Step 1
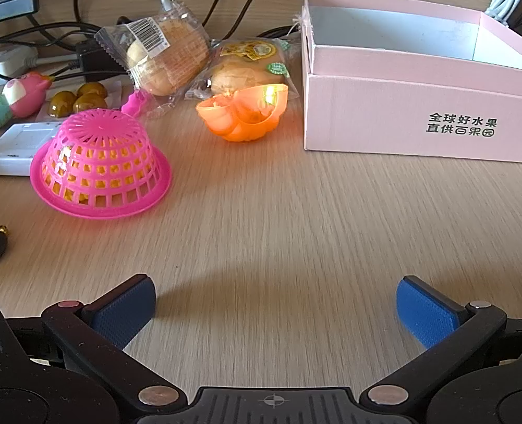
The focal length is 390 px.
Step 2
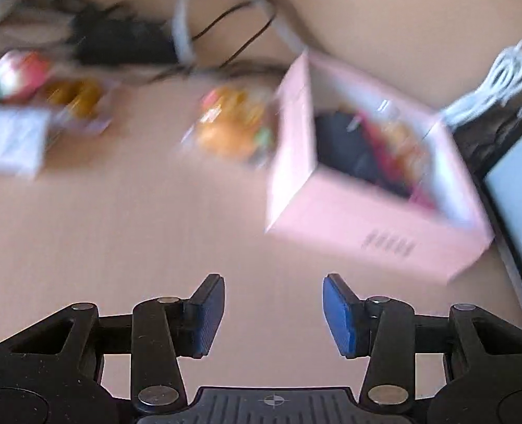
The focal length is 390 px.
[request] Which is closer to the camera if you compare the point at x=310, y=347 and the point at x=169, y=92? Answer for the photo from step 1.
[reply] the point at x=310, y=347
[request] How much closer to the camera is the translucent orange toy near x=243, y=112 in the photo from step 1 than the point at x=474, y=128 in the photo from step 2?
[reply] 0.257 meters
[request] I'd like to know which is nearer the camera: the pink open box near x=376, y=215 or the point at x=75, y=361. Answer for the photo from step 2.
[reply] the point at x=75, y=361
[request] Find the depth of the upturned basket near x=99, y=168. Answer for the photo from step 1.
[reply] roughly 0.183 meters
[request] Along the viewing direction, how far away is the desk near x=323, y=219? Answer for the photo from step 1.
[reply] roughly 0.196 meters
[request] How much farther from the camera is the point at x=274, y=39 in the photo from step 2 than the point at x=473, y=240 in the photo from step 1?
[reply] 0.239 meters
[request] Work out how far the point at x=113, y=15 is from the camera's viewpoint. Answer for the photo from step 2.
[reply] roughly 0.358 meters
